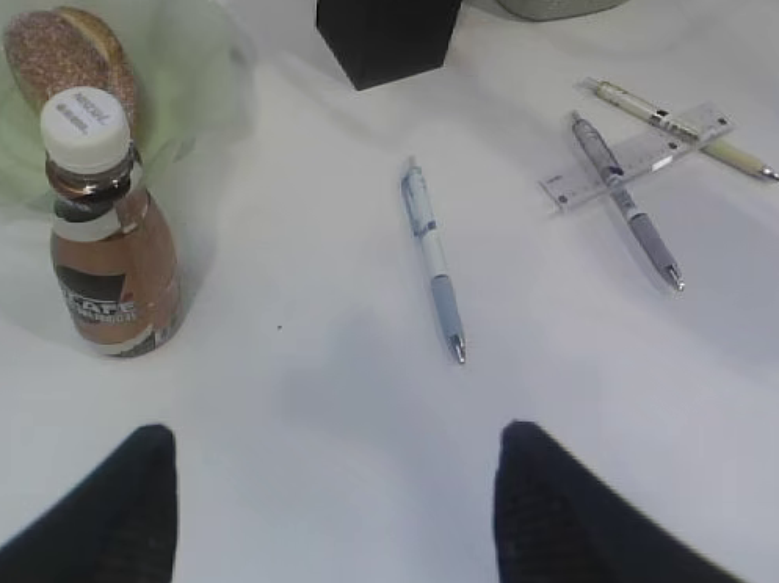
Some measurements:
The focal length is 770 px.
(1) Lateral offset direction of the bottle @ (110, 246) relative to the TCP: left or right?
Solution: Left
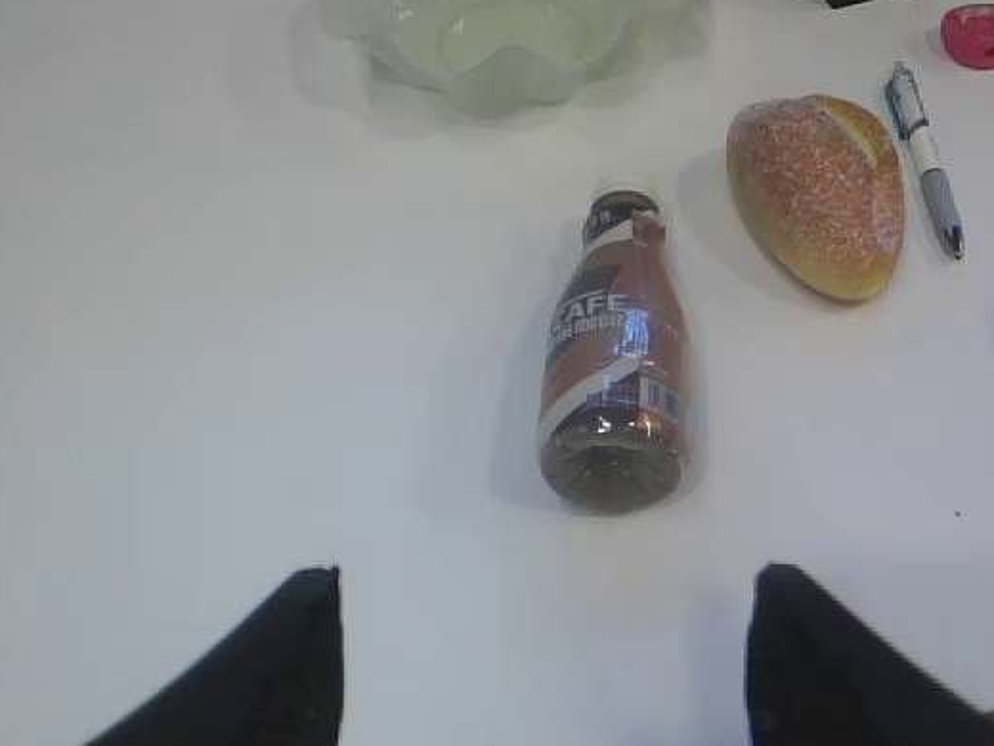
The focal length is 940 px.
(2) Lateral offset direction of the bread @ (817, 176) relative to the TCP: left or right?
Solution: Right
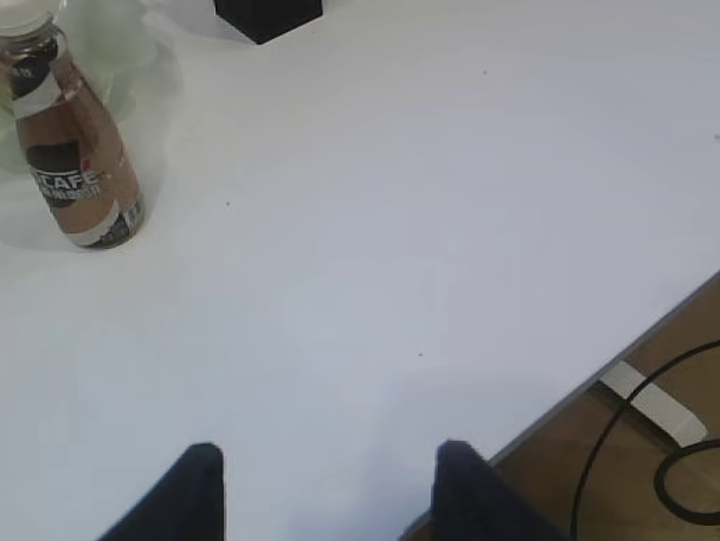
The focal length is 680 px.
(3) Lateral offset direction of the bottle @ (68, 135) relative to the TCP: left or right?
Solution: Left
